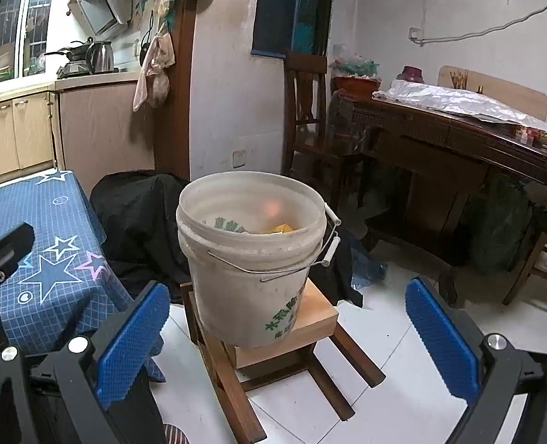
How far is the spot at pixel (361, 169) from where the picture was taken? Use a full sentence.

The depth of the spot at pixel (361, 169) is 1.740 m.

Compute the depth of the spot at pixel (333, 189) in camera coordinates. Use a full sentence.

The spot at pixel (333, 189) lies at roughly 1.512 m from the camera.

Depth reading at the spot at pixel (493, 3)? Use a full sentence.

The camera depth at the spot at pixel (493, 3) is 0.940 m.

